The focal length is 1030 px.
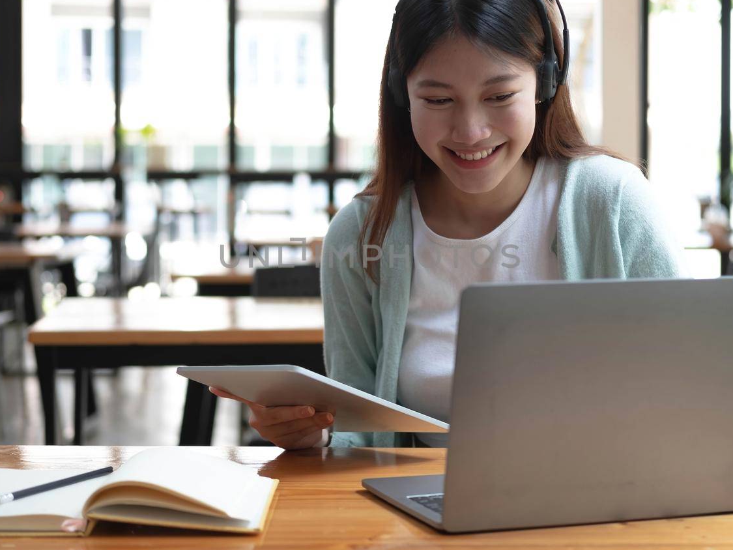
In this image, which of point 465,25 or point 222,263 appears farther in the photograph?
point 222,263

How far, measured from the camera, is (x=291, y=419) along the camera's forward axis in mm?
1259

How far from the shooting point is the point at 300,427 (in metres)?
1.28

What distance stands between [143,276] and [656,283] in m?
6.34

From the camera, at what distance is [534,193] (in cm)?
154

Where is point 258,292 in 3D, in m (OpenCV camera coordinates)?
(-0.35, 0.05, 3.29)

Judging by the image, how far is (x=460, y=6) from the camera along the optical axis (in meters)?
1.37

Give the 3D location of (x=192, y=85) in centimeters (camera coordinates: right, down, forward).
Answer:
(-166, -182, 982)

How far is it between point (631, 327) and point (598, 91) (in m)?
4.28

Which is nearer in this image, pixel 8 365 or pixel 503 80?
pixel 503 80

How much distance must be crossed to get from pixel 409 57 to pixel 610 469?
2.24ft

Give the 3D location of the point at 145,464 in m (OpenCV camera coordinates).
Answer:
(-0.22, 0.19, 1.03)

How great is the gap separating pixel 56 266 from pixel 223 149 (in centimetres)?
409

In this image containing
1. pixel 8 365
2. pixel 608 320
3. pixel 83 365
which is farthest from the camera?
pixel 8 365

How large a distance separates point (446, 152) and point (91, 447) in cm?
61

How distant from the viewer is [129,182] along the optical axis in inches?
382

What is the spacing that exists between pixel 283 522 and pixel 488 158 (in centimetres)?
62

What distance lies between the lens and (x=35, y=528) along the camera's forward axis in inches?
38.6

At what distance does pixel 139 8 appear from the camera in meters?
9.79

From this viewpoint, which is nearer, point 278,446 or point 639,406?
point 639,406

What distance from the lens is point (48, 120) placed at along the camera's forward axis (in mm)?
9794

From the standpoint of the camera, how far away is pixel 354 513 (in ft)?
3.41

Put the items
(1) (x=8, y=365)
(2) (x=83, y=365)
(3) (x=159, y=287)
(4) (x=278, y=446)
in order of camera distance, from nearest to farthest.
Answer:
1. (4) (x=278, y=446)
2. (2) (x=83, y=365)
3. (1) (x=8, y=365)
4. (3) (x=159, y=287)
